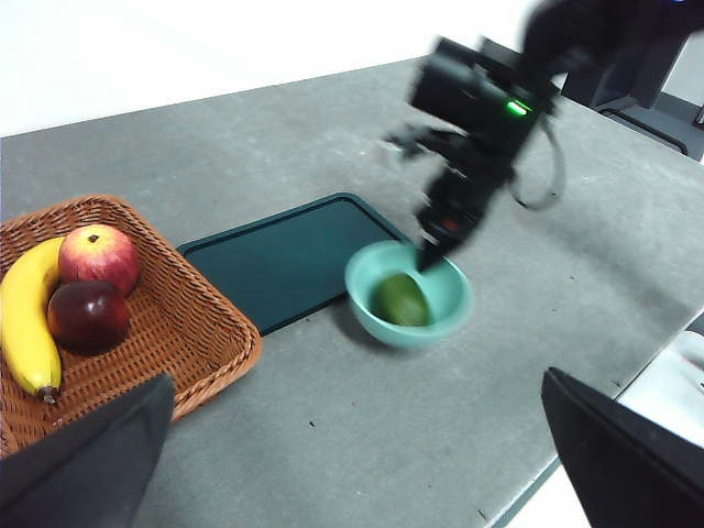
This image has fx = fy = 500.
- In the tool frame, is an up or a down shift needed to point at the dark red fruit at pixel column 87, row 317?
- Down.
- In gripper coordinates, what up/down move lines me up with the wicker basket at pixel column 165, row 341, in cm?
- 16.4 cm down.
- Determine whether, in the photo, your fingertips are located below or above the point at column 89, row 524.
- Above.
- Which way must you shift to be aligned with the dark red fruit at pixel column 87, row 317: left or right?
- Left.
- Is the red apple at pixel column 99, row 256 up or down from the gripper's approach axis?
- Down.
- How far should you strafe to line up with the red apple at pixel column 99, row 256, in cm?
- 23.9 cm to the left.
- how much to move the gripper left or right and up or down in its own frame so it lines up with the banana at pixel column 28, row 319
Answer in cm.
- 28.3 cm to the left; 12.2 cm down.
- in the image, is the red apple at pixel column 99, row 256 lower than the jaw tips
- No.
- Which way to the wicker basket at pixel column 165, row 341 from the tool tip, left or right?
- Left.
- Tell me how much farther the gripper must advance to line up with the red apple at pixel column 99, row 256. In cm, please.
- 32.7 cm.
